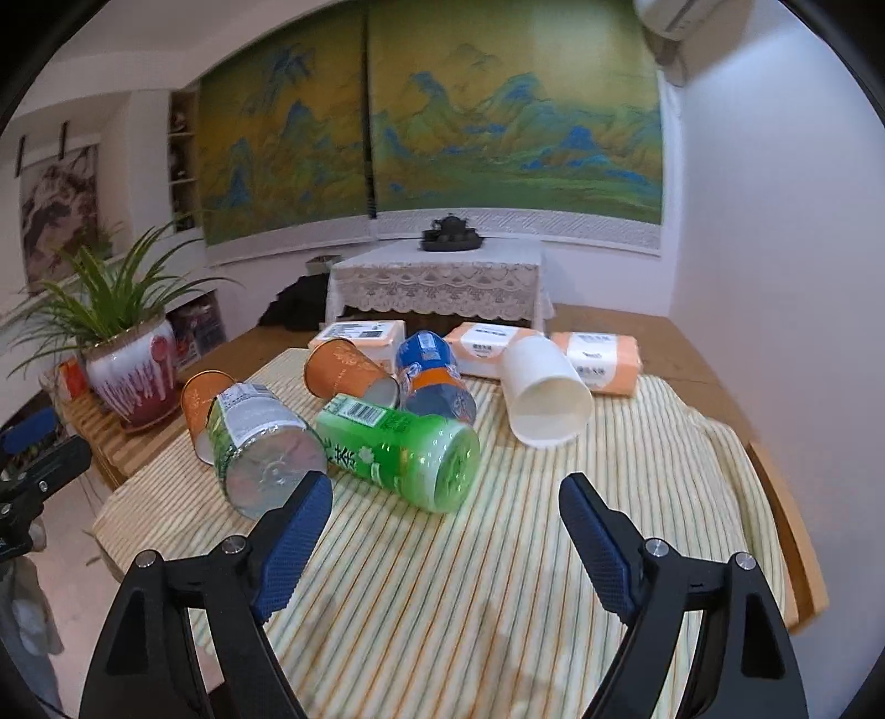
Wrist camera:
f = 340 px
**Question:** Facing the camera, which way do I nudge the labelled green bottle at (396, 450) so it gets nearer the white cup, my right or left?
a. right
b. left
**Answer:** b. left

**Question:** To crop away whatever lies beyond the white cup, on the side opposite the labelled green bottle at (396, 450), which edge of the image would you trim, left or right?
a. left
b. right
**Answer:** b. right

